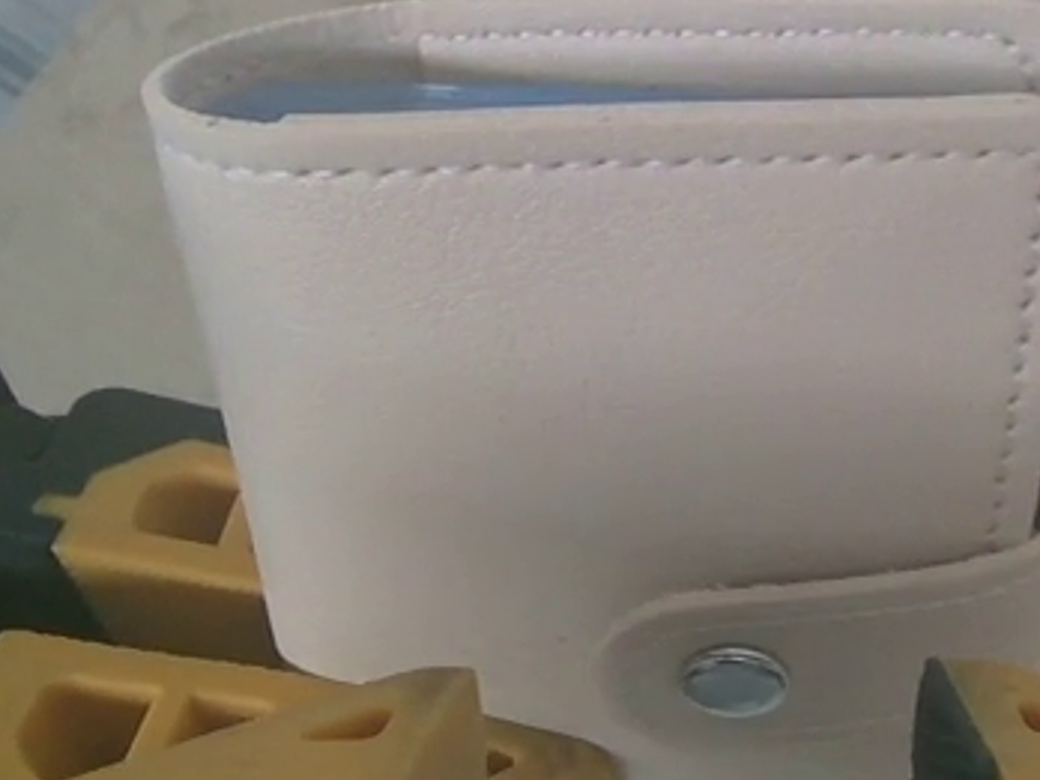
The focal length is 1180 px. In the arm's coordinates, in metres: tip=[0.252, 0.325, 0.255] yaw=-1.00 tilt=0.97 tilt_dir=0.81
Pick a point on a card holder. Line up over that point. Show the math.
Card holder: pixel (635, 354)
Going straight down, the gripper lands at: (766, 739)
Gap right in the image ≈ 0.000 m
Gap up in the image ≈ 0.025 m
Image right, in the arm's axes = (cos(yaw), sin(yaw)) = (cos(-1.00), sin(-1.00)) = (0.540, -0.841)
Image up, in the arm's axes = (-sin(yaw), cos(yaw)) = (0.841, 0.540)
Move = gap right * image right + gap up * image up = 0.000 * (0.540, -0.841) + 0.025 * (0.841, 0.540) = (0.021, 0.014) m
Goal = tip + move = (0.252, 0.325) + (0.021, 0.014) = (0.273, 0.339) m
Distance to move = sqrt(0.021^2 + 0.014^2) = 0.025 m
Lined up before moving (within 0.02 m)? 0.025 >= 0.02, so no
